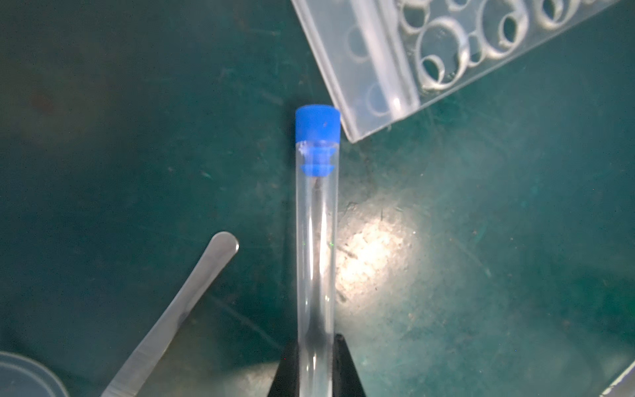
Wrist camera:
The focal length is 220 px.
what depth is the spot at pixel x=354, y=357 at
(A) 4.0 inches
(B) 5.8 inches

(A) 4.0 inches

What is the direct line distance between the spot at pixel x=449, y=299 and the spot at pixel x=234, y=222?
(A) 4.1 inches
(B) 2.3 inches

(A) 4.1 inches

Report the depth value at the spot at pixel x=322, y=69.
(A) 3.2 inches
(B) 1.6 inches

(A) 3.2 inches

What's the camera's distance to the spot at pixel x=306, y=67?
(A) 1.3 inches
(B) 2.1 inches
(C) 4.9 inches
(D) 3.2 inches

(D) 3.2 inches

